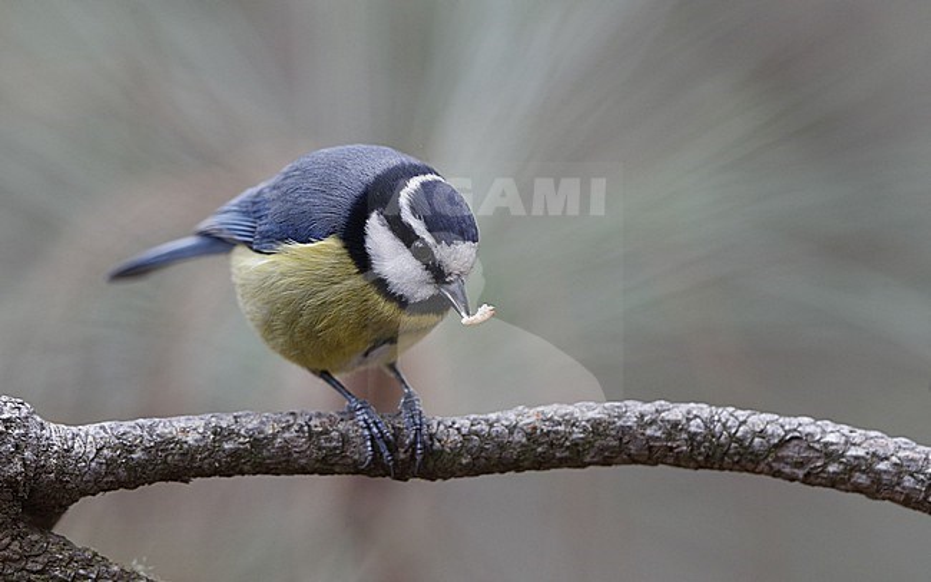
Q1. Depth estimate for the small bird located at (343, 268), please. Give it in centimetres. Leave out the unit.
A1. 32

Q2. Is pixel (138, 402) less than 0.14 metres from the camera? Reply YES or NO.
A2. NO

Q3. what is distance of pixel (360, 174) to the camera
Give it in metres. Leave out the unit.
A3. 0.30

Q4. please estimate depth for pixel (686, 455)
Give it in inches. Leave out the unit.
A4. 11

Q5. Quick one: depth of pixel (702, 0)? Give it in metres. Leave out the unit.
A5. 0.32

